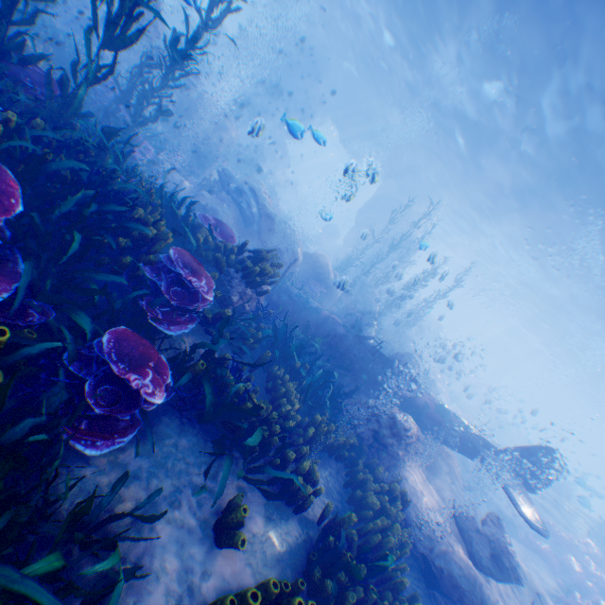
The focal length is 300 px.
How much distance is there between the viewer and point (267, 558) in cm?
382

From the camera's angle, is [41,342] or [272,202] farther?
[272,202]

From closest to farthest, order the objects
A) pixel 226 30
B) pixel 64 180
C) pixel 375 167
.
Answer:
pixel 64 180
pixel 375 167
pixel 226 30

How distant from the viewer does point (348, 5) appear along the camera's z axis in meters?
18.3

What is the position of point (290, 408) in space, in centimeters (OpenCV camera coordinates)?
(-23, 203, 577)

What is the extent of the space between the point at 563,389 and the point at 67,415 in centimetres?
7291

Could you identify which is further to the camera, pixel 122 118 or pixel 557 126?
pixel 557 126

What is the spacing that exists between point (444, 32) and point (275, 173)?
1947 centimetres

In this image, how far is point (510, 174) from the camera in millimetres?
17953

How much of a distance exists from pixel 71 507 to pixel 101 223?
3.62m

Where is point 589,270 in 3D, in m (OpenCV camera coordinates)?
(17.99, -1.99, 18.97)

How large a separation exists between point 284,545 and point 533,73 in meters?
17.1

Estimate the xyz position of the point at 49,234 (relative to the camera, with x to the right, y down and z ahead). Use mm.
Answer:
(-2653, -709, 3174)

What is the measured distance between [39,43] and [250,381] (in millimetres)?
11569

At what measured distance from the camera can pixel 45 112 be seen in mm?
4273

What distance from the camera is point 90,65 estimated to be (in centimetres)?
442

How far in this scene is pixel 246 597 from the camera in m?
2.71

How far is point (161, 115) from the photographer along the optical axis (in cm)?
831

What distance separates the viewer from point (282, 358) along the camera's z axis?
709 cm

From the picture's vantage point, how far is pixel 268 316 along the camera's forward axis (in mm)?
8023

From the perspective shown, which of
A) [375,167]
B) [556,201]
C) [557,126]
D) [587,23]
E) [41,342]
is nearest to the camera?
[41,342]

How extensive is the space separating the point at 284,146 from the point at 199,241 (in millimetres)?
27860

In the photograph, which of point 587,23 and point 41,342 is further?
point 587,23
